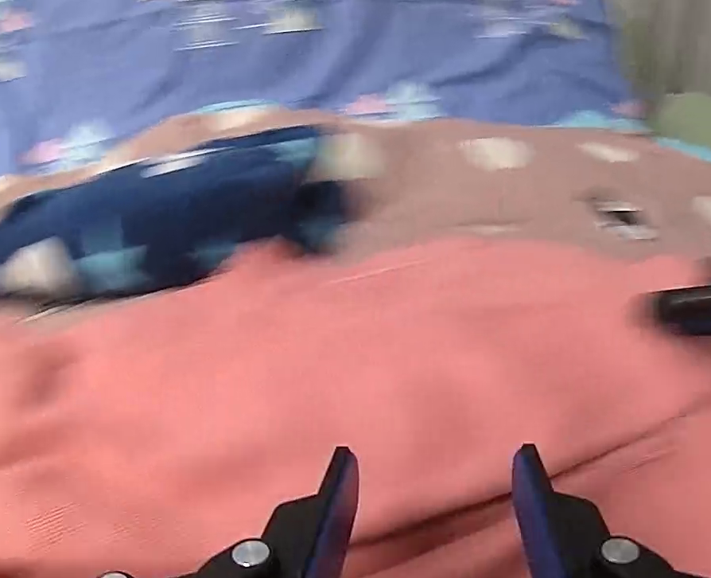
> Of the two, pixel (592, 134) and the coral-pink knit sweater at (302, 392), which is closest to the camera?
The coral-pink knit sweater at (302, 392).
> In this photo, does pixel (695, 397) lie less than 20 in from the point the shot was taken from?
Yes.
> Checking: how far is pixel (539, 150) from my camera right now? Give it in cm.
59.0 cm.
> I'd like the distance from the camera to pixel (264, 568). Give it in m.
0.072 m.
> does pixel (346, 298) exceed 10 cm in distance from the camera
Yes.
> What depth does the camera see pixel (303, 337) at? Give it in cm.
23.5 cm.
